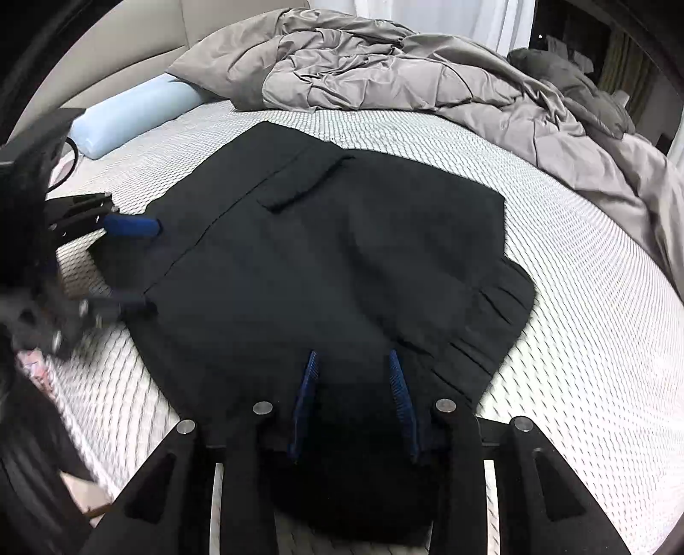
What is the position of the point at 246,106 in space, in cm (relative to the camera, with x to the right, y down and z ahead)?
(-25.0, -43.9, 47.1)

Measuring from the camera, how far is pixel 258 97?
1.486 feet

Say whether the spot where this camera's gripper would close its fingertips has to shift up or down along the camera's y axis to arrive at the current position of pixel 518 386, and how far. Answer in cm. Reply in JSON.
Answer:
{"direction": "down", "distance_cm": 2.8}

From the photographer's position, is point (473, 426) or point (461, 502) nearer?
point (461, 502)

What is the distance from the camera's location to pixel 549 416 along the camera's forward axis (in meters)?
0.133

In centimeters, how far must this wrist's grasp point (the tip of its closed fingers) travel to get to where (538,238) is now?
27.1

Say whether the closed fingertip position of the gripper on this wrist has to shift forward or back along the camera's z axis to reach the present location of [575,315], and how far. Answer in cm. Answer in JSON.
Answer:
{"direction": "forward", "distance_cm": 5.8}

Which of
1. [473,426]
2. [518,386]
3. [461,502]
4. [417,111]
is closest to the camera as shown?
[461,502]

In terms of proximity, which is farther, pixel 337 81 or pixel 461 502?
pixel 337 81

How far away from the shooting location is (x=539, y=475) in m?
0.044

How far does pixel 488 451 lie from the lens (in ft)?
0.199

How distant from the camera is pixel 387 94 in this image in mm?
449

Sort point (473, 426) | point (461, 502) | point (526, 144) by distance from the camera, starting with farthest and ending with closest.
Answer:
1. point (526, 144)
2. point (473, 426)
3. point (461, 502)

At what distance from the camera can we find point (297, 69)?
1.507ft

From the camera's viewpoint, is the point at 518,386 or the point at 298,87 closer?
the point at 518,386

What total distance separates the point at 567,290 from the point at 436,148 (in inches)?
11.87

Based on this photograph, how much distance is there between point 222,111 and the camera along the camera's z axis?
1.677 feet

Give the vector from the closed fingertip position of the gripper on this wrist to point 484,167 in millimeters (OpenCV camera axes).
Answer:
(209, -238, 220)

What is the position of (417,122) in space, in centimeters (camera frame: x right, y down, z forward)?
(13.1, -34.5, 44.4)

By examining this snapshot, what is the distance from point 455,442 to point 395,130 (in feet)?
1.601

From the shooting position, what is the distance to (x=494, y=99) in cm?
41.7

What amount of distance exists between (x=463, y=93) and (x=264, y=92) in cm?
44.0

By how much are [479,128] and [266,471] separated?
60.3 cm

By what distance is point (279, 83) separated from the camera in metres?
0.441

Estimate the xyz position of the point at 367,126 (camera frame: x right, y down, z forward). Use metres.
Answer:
(0.030, -0.316, 0.428)

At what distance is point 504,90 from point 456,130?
0.614 ft
